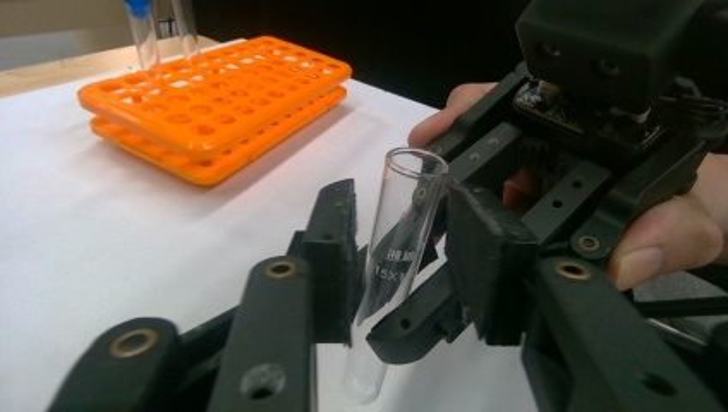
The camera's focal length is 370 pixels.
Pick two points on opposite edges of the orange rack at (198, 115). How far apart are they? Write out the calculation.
Real size ~ 22.6 cm
Opposite edges: (118, 143), (344, 80)
Apparent size = sqrt((344 - 118)**2 + (143 - 80)**2) = 235 px
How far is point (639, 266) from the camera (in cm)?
11.0
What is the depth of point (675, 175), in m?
0.115
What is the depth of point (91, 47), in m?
1.637
